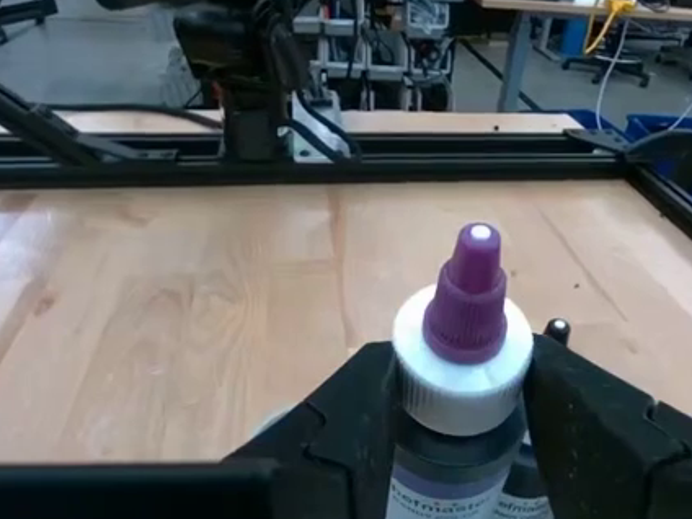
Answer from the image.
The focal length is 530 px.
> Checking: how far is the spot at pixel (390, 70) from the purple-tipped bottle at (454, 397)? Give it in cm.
200 cm
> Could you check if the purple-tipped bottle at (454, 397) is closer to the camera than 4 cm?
nope
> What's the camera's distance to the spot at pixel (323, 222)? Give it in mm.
428 mm
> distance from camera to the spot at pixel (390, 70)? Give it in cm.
195 cm
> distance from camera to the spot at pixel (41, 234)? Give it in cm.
41 cm
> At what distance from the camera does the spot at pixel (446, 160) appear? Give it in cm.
48 cm
